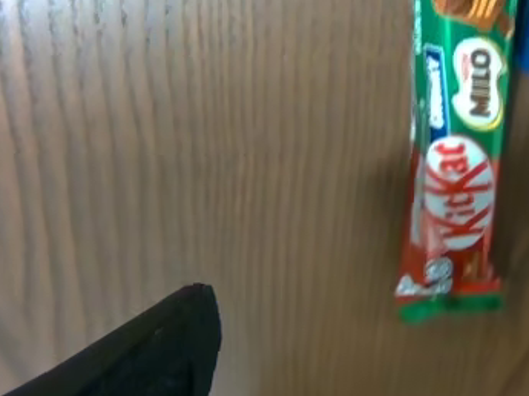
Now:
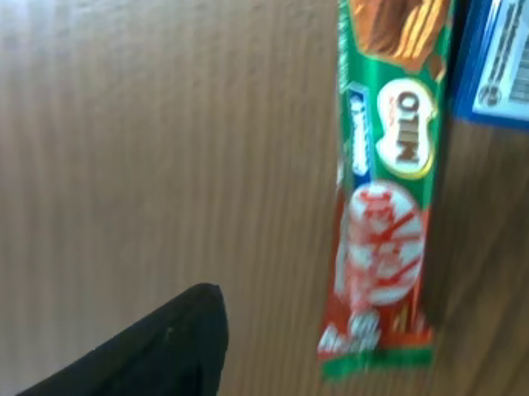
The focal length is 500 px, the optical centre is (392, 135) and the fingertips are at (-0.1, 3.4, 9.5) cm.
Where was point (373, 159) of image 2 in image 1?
[449, 113]
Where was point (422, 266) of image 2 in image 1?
[492, 215]
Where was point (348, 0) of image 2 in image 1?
out of view
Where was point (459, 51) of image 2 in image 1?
[526, 10]
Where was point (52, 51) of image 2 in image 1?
[162, 27]
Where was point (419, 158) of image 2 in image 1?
[490, 112]
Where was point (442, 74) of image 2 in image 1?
[511, 32]
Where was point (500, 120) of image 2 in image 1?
out of view
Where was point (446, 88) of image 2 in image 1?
[515, 45]
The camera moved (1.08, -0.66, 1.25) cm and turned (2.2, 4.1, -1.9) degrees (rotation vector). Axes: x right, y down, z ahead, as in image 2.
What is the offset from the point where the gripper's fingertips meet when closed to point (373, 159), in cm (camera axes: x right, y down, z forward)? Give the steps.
In image 1: (449, 113)
Lens distortion: small
Without the rotation = (449, 113) rotated by (-2.2, -4.1, 1.9) degrees = (413, 134)
Disparity in x = 413 - 373 = 40 px
Pixels from centre = 413 - 392 = 21 px
Depth = (focal length × move right - pixels from centre × move ahead) / disparity = (500 × 1.08 - 21 × 1.25) / 40 = (540 - 26.25) / 40 = 513.75 / 40 = 12.8 cm
Right of the camera = (x - centre x) × depth / focal length = (373 - 392) × 12.8 / 500 = -0.5 cm
Down from the camera = (y - centre y) × depth / focal length = (159 - 135) × 12.8 / 500 = 0.6 cm
From the fingertips = (right, down, depth) - fingertips = (-0.5, 0.6, 12.8) - (-0.1, 3.4, 9.5) = (-0.4, -2.8, 3.3) cm
Is that point where the fingertips would close? no
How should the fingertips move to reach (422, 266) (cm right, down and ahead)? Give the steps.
In image 1: (492, 215)
Lens distortion: small
Without the rotation = (492, 215) rotated by (-2.2, -4.1, 1.9) degrees = (453, 236)
Disparity in x = 453 - 422 = 31 px
Pixels from centre = 453 - 392 = 61 px
Depth = (focal length × move right - pixels from centre × move ahead) / disparity = (500 × 1.08 - 61 × 1.25) / 31 = (540 - 76.25) / 31 = 463.75 / 31 = 15.0 cm
Right of the camera = (x - centre x) × depth / focal length = (422 - 392) × 15.0 / 500 = 0.9 cm
Down from the camera = (y - centre y) × depth / focal length = (266 - 135) × 15.0 / 500 = 3.9 cm
From the fingertips = (right, down, depth) - fingertips = (0.9, 3.9, 15.0) - (-0.1, 3.4, 9.5) = (1.0, 0.5, 5.5) cm
Is that point where the fingertips would close? no
